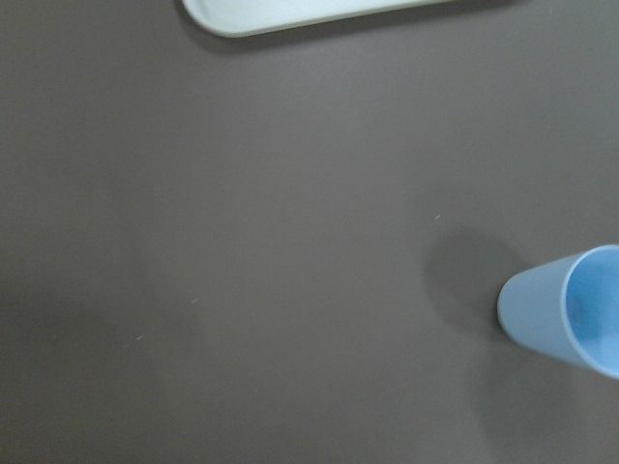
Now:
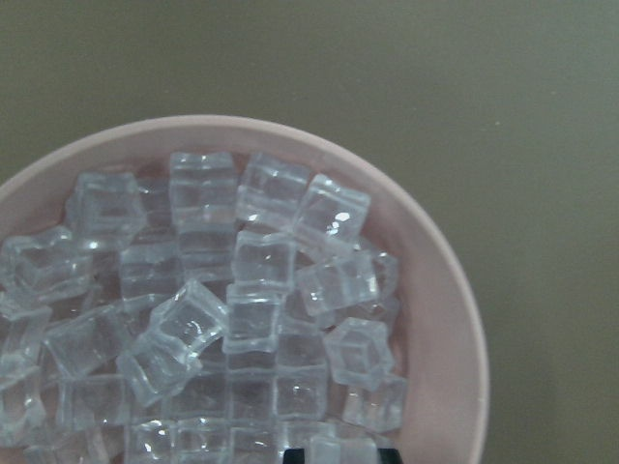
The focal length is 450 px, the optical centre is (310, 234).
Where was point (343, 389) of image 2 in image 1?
out of view
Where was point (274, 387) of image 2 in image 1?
out of view
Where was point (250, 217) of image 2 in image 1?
out of view
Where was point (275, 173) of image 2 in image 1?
out of view
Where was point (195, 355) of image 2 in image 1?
out of view
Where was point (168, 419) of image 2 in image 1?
out of view
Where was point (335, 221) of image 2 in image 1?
out of view
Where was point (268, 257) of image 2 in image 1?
out of view
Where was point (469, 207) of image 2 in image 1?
[112, 425]
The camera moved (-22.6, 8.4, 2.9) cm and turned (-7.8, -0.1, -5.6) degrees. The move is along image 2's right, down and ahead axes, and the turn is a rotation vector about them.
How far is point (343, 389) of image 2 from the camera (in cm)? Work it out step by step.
Same point in image 1: out of view, so can't triangulate
Depth ≈ 19.8 cm
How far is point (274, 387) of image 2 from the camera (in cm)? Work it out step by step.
Same point in image 1: out of view, so can't triangulate
Depth ≈ 19.0 cm
